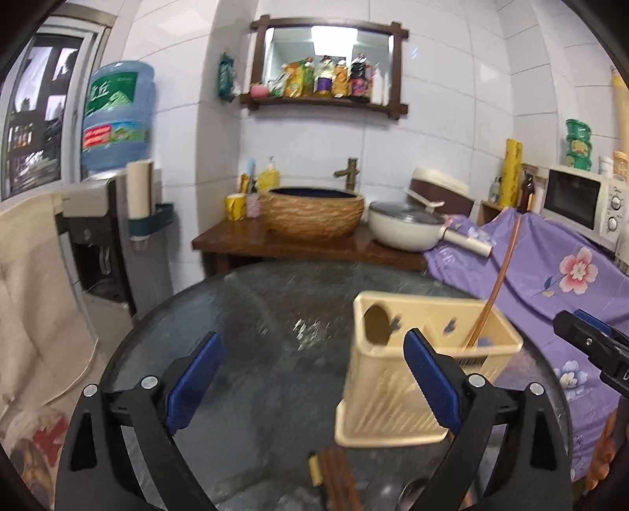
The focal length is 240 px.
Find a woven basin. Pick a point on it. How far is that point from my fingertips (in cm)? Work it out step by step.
Where the fingertips would meet: at (313, 327), depth ~ 13.1 cm
Woven basin: at (304, 213), depth ~ 72.6 cm
Forward = object depth - fingertip depth = 72.6 - 13.1 = 59.5 cm
Right of the fingertips ~ -2.7 cm
Down from the fingertips ~ -19.0 cm
Straight-line distance = sqrt(forward**2 + right**2 + down**2) = sqrt(59.5**2 + (-2.7)**2 + (-19.0)**2) = 62.5 cm
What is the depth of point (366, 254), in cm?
72.4
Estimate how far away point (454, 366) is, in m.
0.07
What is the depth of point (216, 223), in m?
0.94
